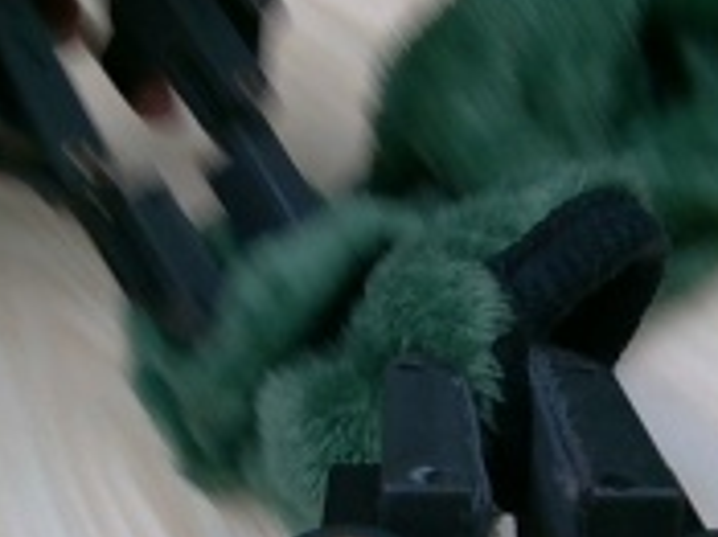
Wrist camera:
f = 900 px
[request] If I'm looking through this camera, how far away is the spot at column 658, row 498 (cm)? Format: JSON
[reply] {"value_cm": 7.0}
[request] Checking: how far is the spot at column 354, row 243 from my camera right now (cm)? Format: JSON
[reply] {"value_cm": 16.4}
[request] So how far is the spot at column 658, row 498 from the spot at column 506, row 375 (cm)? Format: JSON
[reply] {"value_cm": 3.9}
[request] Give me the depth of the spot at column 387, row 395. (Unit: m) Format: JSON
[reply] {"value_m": 0.095}
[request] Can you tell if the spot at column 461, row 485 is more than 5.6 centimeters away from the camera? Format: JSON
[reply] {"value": true}
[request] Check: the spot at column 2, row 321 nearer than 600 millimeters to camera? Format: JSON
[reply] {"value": true}
